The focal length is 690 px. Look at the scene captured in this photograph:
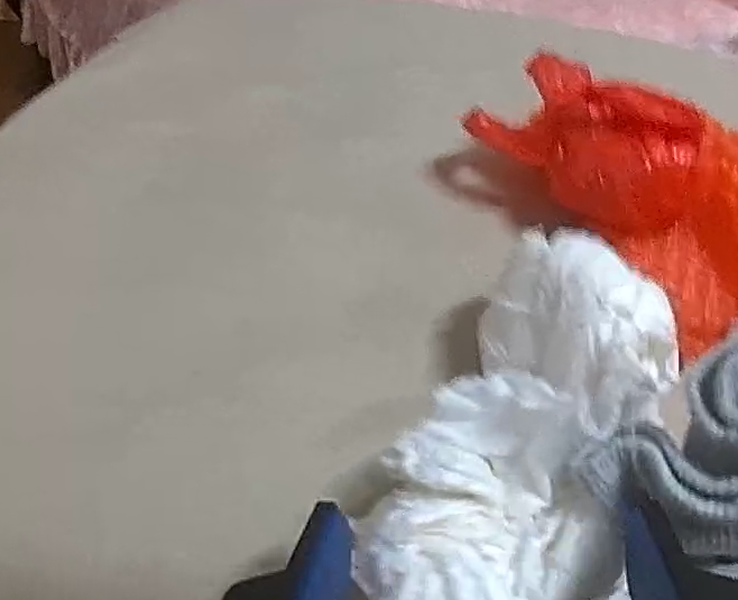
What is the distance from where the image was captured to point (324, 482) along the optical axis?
167 millimetres

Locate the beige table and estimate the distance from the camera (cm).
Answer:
(58, 313), 21.5 cm

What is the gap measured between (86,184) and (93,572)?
0.179 meters

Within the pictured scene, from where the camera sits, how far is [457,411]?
146 mm

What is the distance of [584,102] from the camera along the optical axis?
0.221 meters

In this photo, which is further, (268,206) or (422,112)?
(422,112)

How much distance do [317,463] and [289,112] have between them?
0.655 ft

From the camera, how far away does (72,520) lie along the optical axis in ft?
0.515

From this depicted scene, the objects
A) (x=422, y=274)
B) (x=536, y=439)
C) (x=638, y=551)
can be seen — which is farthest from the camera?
(x=422, y=274)

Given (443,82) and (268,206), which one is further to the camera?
(443,82)

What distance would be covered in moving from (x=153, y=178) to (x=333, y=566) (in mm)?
212

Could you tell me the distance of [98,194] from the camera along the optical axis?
0.269 metres

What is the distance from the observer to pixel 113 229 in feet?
0.818

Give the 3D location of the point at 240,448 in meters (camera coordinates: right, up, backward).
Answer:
(-0.034, -0.038, -0.176)

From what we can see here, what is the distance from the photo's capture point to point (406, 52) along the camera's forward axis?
385 mm

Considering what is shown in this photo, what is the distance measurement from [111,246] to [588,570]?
197mm

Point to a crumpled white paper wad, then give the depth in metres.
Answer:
(496, 582), 0.119 metres

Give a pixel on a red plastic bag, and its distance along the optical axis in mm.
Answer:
(619, 156), 211 mm

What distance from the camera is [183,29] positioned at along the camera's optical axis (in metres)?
0.417

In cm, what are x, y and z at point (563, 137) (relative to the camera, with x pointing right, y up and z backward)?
(6.5, 5.6, -22.4)
